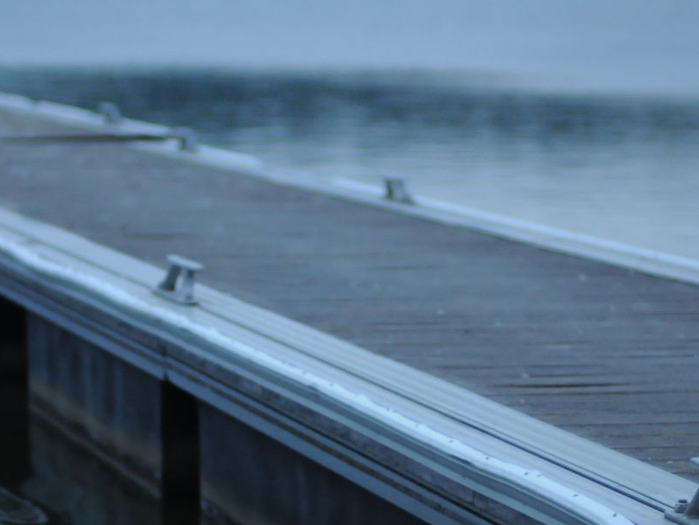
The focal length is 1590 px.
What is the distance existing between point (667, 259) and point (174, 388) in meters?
2.41

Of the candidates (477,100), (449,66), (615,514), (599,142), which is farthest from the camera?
(449,66)

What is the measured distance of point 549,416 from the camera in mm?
4795

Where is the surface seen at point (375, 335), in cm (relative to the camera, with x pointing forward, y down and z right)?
(588, 27, 10)

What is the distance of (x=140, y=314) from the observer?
597 cm

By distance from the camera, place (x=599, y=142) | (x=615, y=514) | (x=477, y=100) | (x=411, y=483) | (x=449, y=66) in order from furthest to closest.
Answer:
(x=449, y=66)
(x=477, y=100)
(x=599, y=142)
(x=411, y=483)
(x=615, y=514)

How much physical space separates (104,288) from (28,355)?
1781 millimetres

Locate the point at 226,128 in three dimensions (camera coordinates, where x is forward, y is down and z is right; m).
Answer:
(21.84, -1.85, -1.69)

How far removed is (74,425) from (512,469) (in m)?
3.56

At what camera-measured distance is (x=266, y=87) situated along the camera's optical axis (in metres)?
29.1

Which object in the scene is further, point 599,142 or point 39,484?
point 599,142

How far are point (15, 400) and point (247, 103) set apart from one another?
18.2 m

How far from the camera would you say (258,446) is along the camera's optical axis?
18.0 ft

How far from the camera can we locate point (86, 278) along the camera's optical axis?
6.47m

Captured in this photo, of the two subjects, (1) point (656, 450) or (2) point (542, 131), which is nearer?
(1) point (656, 450)

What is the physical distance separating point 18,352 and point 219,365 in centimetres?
303

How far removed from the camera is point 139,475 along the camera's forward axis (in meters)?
6.47

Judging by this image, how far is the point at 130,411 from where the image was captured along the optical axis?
6.50 meters

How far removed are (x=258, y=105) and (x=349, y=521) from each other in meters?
20.7

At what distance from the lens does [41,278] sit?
688 cm

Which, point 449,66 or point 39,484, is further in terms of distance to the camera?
point 449,66

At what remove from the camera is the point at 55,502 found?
21.8 ft

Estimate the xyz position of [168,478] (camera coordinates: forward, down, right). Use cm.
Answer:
(625, 85, -71)
